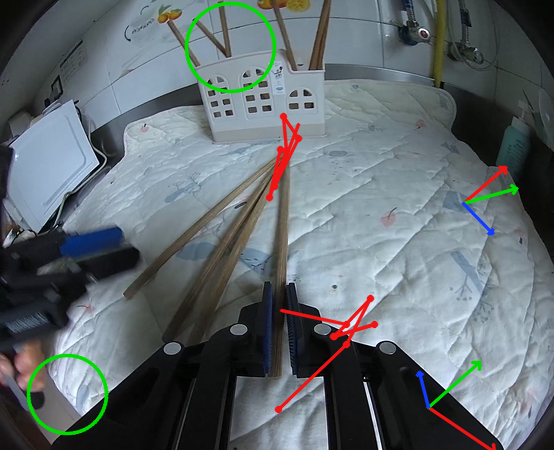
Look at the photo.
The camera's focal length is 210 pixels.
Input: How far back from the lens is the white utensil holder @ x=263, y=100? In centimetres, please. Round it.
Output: around 26 cm
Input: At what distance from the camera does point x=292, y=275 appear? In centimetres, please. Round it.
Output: around 14 cm
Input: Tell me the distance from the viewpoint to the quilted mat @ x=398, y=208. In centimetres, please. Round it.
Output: around 17 cm
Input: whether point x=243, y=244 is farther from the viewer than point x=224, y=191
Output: no
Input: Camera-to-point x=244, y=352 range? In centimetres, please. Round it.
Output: around 7 cm
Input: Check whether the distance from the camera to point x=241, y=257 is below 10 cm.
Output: no
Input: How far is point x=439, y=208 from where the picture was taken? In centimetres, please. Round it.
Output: around 16 cm
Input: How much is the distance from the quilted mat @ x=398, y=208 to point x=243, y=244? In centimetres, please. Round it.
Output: around 14 cm
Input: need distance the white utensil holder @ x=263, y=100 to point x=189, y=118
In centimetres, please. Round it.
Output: around 22 cm
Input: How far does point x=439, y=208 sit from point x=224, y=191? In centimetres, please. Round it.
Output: around 22 cm
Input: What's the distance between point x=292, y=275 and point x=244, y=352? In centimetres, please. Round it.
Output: around 8 cm
